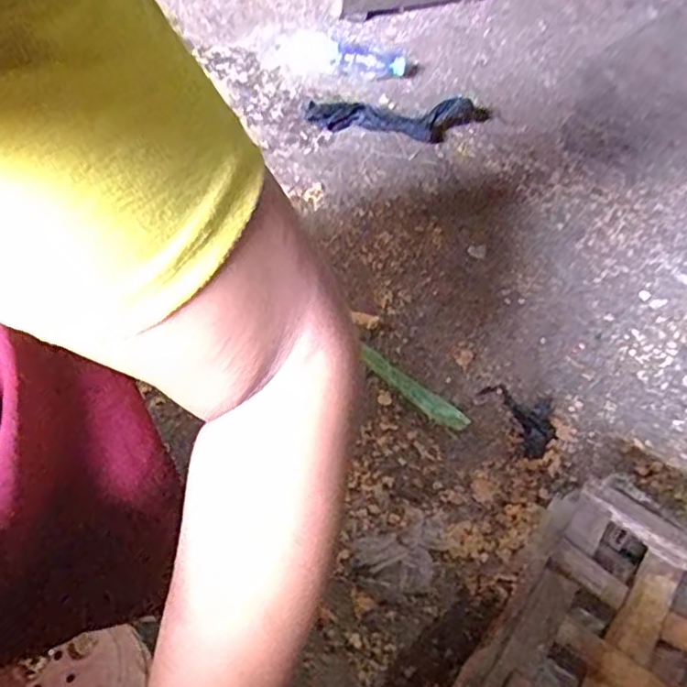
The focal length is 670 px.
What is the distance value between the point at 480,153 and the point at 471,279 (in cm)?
34.5

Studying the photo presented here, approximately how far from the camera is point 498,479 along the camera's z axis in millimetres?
716

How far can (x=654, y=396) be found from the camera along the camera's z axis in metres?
0.815

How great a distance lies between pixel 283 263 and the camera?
25.6 centimetres

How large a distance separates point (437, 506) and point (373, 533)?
7.8 cm

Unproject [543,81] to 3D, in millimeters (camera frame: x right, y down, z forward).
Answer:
(389, -510, 1298)

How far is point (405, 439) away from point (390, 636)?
0.678 ft

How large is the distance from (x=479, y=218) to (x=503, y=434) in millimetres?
426

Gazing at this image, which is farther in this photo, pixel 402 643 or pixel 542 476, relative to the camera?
pixel 542 476

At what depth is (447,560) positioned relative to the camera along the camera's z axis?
0.642 m

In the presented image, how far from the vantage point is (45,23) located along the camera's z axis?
172 mm

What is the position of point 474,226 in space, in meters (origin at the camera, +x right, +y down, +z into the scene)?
(0.204, -0.181, 1.036)

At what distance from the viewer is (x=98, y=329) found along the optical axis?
0.214 metres

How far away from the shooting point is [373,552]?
63.1 cm

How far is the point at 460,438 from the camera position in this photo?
2.421 feet

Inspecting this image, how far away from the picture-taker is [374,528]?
65.0cm

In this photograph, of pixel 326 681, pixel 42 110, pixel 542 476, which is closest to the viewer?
pixel 42 110

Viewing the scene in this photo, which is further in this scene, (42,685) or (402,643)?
(402,643)

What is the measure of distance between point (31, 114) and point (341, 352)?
15.6cm

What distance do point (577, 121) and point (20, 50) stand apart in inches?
47.38

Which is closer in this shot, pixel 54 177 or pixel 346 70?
pixel 54 177

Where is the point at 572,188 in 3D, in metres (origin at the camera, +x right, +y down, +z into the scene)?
(0.379, -0.257, 1.104)

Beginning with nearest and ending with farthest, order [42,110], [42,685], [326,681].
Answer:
[42,110] → [42,685] → [326,681]
